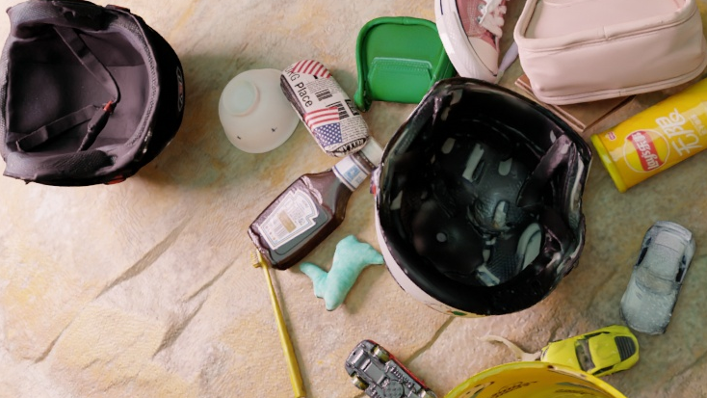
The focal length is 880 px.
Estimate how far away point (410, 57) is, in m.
1.065
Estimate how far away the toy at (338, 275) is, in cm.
106.0
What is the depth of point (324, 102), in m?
1.085
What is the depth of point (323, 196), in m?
1.068
